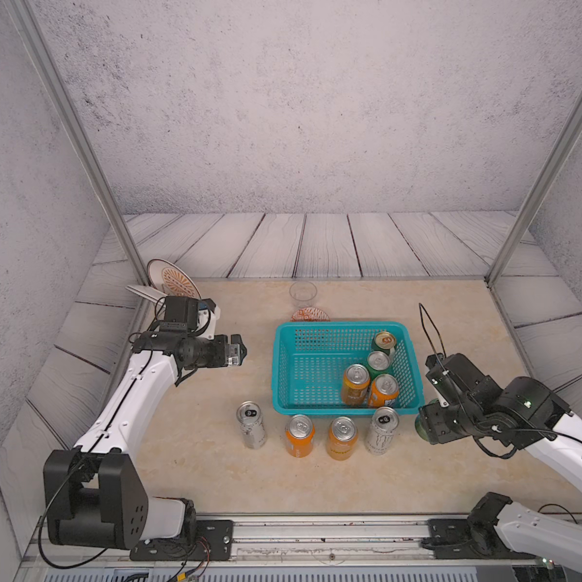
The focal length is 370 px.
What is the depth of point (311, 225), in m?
1.107
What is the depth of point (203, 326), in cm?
72.9
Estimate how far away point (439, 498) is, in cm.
80.3
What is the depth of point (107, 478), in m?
0.404
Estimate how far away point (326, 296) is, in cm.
120.0
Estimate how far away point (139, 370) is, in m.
0.532
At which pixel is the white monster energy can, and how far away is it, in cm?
(382, 429), 75.7 cm
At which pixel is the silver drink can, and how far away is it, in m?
(249, 413), 0.779 m
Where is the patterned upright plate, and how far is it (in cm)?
(164, 276), 105.9 cm
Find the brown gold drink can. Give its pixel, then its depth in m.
(384, 341), 0.934 m
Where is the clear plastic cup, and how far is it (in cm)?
(302, 293), 115.3 cm
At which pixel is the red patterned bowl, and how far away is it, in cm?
(305, 314), 109.1 cm
